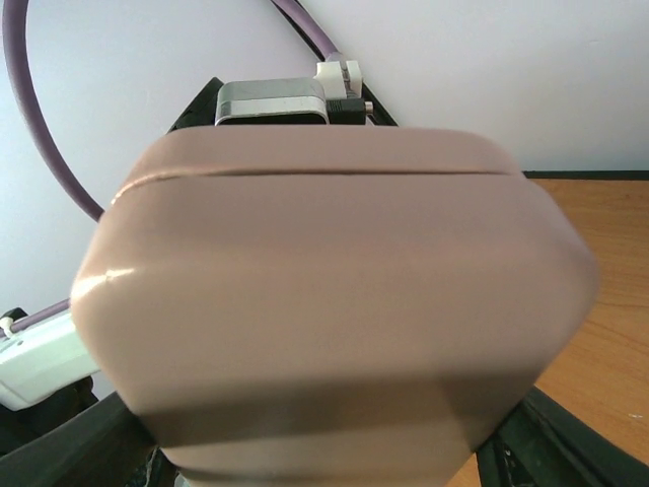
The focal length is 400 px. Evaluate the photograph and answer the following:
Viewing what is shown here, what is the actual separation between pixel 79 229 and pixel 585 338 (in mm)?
756

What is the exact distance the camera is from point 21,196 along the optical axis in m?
0.631

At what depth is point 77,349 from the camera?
0.302 meters

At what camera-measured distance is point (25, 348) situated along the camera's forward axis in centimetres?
29.8

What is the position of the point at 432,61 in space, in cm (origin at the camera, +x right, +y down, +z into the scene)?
(17.6, -29.3, 64.1)

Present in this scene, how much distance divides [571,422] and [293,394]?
0.047m

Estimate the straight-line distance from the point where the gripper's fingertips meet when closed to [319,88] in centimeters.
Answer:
10.6

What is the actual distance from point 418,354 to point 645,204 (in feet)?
1.900

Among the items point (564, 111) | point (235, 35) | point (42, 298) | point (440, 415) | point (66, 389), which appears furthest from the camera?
point (235, 35)

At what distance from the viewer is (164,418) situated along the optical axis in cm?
6.4

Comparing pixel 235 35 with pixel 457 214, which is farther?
pixel 235 35

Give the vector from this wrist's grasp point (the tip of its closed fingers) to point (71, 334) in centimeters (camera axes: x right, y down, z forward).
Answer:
(-19.2, 3.7, 20.0)

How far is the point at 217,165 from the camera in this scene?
5.5cm

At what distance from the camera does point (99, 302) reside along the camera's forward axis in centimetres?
4.7

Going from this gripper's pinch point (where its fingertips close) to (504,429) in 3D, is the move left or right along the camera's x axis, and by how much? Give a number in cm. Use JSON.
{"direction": "right", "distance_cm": 3.4}

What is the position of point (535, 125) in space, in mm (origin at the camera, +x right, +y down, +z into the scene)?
(323, -177, 600)

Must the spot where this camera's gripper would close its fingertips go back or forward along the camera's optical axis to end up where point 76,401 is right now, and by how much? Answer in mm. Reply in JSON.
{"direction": "forward", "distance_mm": 274}

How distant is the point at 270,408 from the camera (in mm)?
64

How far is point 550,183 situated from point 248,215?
0.687 metres

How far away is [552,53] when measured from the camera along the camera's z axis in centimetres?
49.0

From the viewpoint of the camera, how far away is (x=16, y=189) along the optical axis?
0.627 meters

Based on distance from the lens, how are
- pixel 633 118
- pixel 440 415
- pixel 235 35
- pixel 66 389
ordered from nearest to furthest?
pixel 440 415 < pixel 66 389 < pixel 633 118 < pixel 235 35

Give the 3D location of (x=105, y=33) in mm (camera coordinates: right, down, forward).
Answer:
(-358, -341, 644)

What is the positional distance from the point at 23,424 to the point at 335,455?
36.6 cm

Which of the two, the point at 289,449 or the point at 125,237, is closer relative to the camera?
the point at 125,237

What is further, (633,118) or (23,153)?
(23,153)

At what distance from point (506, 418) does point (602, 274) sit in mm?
488
